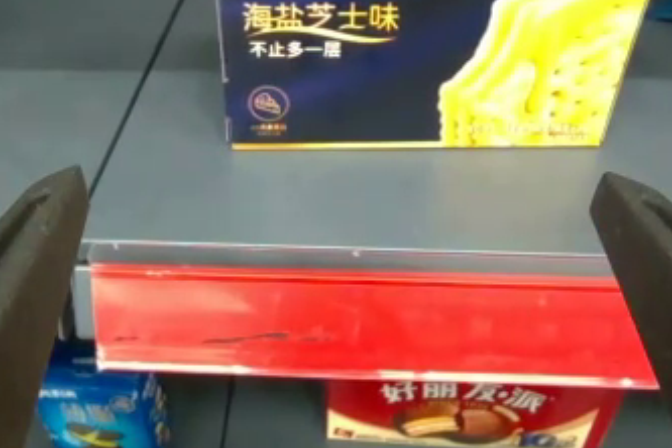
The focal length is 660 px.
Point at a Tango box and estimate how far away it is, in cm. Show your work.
Location: (535, 420)
Edge pixels: (328, 407), (608, 423)
Span in the image = √((608 - 328)² + (423 - 407)²) = 280 px
Actual span ≈ 25.5 cm
Depth = focal length × actual span / span in the image = 660 × 25.5 / 280 = 60.1 cm
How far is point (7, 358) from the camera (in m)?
0.09
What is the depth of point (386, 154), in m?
0.29
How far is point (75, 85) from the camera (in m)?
0.34
